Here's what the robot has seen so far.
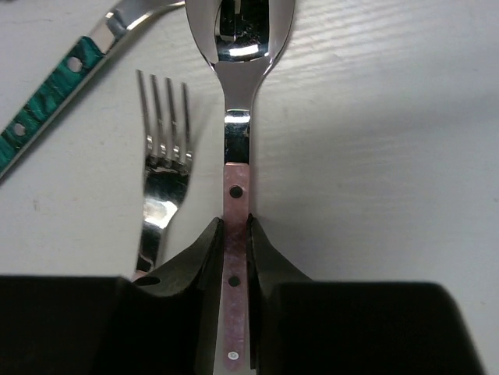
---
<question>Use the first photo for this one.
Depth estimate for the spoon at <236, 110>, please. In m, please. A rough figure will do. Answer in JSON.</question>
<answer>{"answer_m": 0.13}</answer>
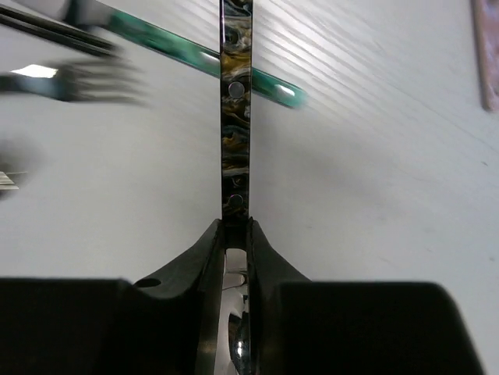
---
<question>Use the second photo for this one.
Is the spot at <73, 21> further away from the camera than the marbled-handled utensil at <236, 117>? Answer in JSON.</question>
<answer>{"answer": true}</answer>
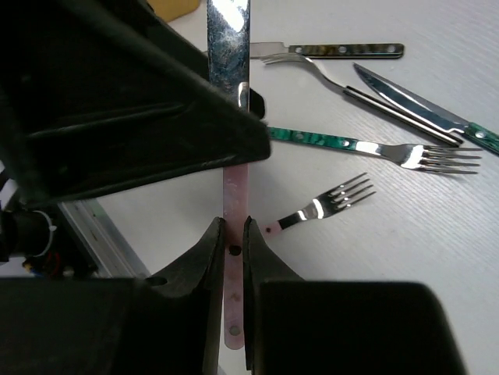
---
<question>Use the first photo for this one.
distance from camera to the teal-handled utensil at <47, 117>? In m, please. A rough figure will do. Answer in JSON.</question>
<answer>{"answer_m": 0.14}</answer>
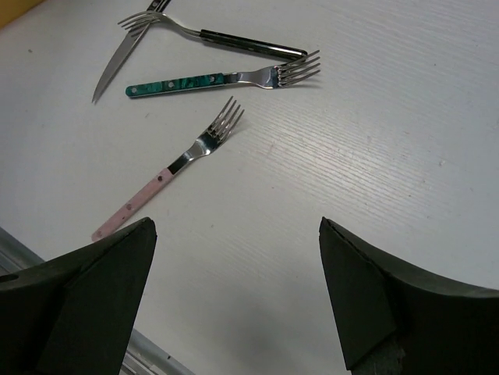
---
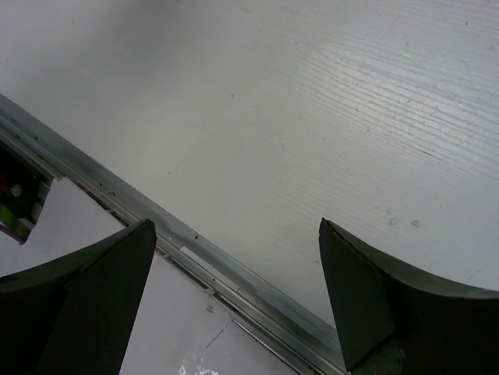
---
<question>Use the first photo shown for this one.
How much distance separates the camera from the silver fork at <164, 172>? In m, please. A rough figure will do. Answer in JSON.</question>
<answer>{"answer_m": 0.15}</answer>
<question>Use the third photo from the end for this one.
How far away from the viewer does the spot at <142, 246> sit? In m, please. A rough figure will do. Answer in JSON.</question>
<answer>{"answer_m": 0.39}</answer>
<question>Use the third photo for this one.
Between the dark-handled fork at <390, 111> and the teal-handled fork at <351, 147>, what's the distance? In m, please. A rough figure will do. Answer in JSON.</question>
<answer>{"answer_m": 0.05}</answer>
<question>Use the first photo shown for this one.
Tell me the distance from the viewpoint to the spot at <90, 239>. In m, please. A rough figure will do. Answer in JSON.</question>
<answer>{"answer_m": 0.17}</answer>
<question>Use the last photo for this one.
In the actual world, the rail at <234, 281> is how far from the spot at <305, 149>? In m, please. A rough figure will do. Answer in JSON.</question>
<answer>{"answer_m": 0.14}</answer>
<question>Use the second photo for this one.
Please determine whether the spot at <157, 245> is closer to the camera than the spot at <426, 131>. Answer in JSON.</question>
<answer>{"answer": false}</answer>
